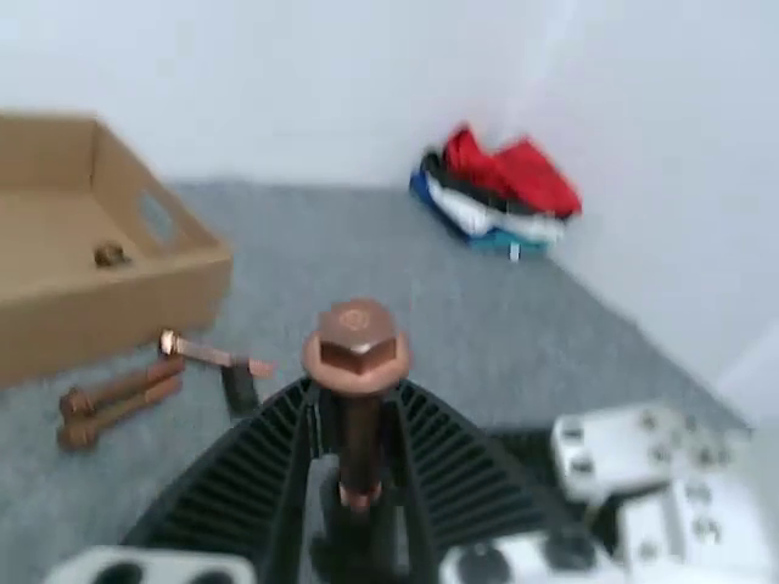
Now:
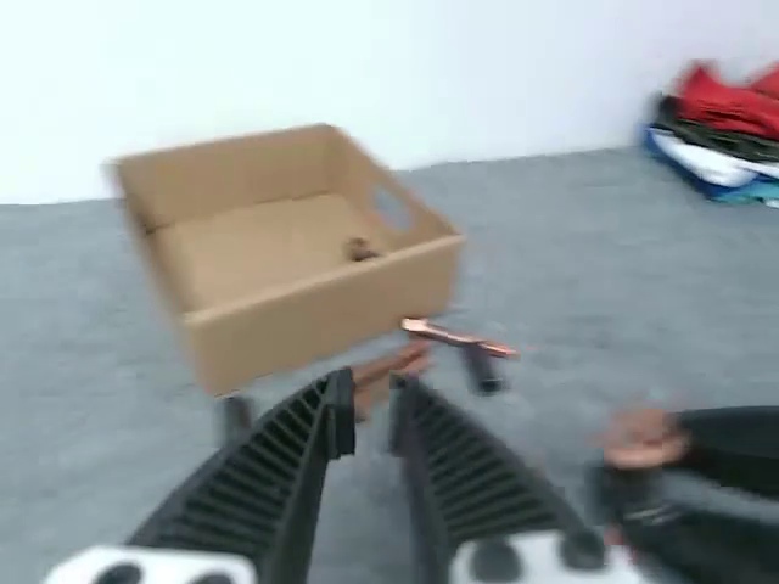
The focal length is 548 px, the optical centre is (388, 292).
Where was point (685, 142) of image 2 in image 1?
[449, 191]
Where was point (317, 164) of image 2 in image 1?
[72, 156]
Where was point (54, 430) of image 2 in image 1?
out of view
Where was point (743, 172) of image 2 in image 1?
[490, 220]
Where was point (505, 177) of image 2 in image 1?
[288, 200]
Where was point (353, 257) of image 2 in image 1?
[104, 263]
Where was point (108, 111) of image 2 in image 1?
out of view
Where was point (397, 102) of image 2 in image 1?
[176, 106]
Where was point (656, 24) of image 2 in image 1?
[430, 85]
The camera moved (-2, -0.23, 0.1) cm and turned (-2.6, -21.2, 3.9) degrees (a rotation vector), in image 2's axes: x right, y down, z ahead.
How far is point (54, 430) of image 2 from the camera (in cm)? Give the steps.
Same point in image 1: out of view, so can't triangulate
Depth ≈ 30.4 cm
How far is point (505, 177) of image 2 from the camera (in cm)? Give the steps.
Same point in image 1: (288, 200)
Lens distortion: small
With the camera's turn undone = (288, 200) rotated by (2.6, 21.2, -3.9) degrees = (486, 174)
Shift in x = 486 - 505 = -19 px
Pixels from centre = 486 - 388 = 98 px
Depth = (focal length · move right - pixels from centre · move ahead) / shift = (548 · (-2) - 98 · 0.1) / (-19) = (-1096 - 9.8) / (-19) = -1105.8 / (-19) = 58.2 cm
